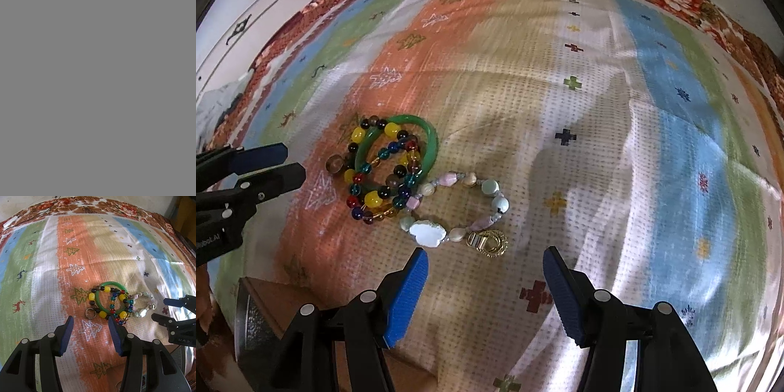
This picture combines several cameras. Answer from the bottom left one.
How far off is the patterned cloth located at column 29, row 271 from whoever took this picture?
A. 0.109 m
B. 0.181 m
B

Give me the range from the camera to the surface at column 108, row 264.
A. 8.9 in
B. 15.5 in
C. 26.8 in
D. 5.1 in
A

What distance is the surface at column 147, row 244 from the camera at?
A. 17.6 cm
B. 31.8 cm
B

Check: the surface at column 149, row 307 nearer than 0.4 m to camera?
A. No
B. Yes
B

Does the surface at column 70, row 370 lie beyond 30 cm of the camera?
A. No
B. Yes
A

